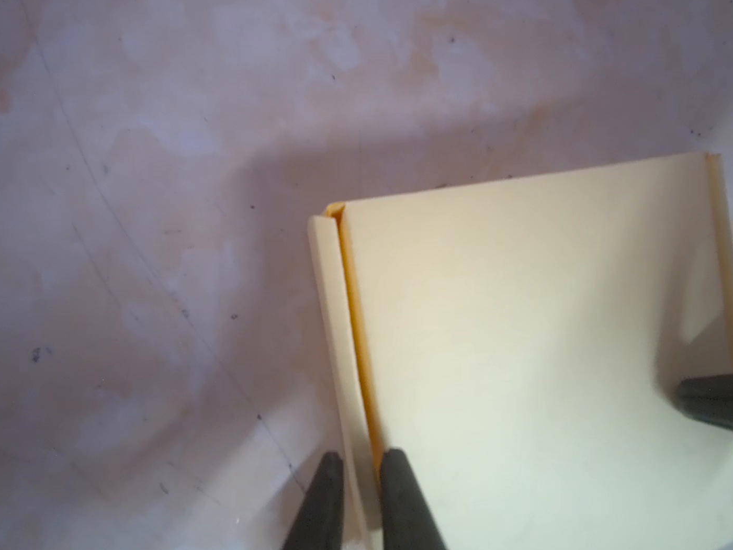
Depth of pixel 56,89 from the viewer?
10.9 cm
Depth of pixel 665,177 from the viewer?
12.6 cm
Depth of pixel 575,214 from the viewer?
11.5 cm
